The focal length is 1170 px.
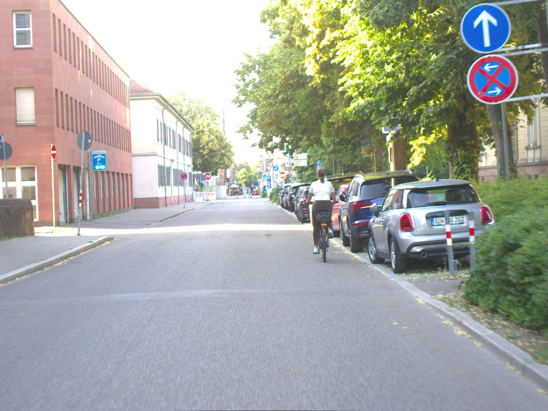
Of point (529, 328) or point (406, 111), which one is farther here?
point (406, 111)

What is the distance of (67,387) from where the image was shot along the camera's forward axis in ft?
29.6

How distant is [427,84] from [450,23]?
7.62 ft

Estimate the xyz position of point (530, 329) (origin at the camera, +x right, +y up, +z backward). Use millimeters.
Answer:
(2447, -1178, -11251)

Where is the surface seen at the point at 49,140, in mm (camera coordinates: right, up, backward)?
(-8844, 2558, -46100)

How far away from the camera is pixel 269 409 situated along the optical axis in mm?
8117

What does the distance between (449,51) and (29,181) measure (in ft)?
71.4

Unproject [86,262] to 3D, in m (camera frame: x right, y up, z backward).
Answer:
(-4.17, -1.26, -26.01)

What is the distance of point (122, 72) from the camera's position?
70309mm

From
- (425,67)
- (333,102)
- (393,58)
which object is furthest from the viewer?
(333,102)

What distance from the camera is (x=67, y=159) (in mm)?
45730

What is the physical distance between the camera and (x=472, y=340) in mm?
11416

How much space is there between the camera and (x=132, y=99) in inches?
2999

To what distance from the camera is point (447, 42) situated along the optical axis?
33.5 meters

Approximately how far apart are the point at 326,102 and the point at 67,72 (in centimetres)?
1127

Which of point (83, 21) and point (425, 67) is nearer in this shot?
point (425, 67)

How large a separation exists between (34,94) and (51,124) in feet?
4.53

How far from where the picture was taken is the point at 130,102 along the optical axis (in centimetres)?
7502

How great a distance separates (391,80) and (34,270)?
51.0 ft

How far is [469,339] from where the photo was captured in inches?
452

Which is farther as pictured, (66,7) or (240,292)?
(66,7)

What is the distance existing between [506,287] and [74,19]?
39.5 metres

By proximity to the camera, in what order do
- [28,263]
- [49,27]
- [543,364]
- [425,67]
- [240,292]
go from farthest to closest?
[49,27]
[425,67]
[28,263]
[240,292]
[543,364]
